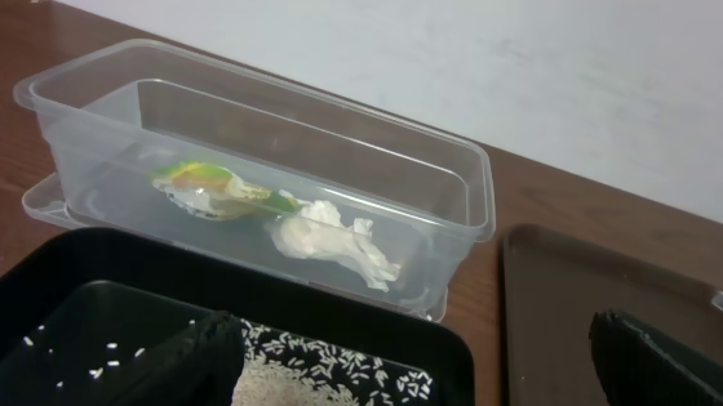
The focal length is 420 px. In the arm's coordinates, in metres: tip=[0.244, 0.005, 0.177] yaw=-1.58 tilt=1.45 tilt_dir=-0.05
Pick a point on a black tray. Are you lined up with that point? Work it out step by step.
Black tray: pixel (106, 285)
Where the gripper would land if it went straight down: below the picture
Error right in the picture ≈ -0.151 m
Error up in the picture ≈ 0.128 m
Picture right, in the arm's axes = (cos(yaw), sin(yaw)) = (cos(-1.58), sin(-1.58)) = (-0.009, -1.000)
Picture up, in the arm's axes = (-sin(yaw), cos(yaw)) = (1.000, -0.009)
Move = error right * picture right + error up * picture up = -0.151 * (-0.009, -1.000) + 0.128 * (1.000, -0.009) = (0.129, 0.150) m
New position = tip + move = (0.244, 0.005) + (0.129, 0.150) = (0.373, 0.155) m
Length of the move = sqrt(0.129^2 + 0.150^2) = 0.198 m
Lined up (within 0.02 m)? 0.198 >= 0.02, so no
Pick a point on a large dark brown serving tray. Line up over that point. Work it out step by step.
Large dark brown serving tray: pixel (571, 280)
Where the gripper would land if it went straight down: below the picture
Error right in the picture ≈ 0.225 m
Error up in the picture ≈ 0.240 m
Picture right, in the arm's axes = (cos(yaw), sin(yaw)) = (cos(-1.58), sin(-1.58)) = (-0.009, -1.000)
Picture up, in the arm's axes = (-sin(yaw), cos(yaw)) = (1.000, -0.009)
Move = error right * picture right + error up * picture up = 0.225 * (-0.009, -1.000) + 0.240 * (1.000, -0.009) = (0.238, -0.227) m
New position = tip + move = (0.244, 0.005) + (0.238, -0.227) = (0.482, -0.222) m
Length of the move = sqrt(0.238^2 + (-0.227)^2) = 0.329 m
Lined up to begin with (within 0.02 m)? 0.329 >= 0.02, so no
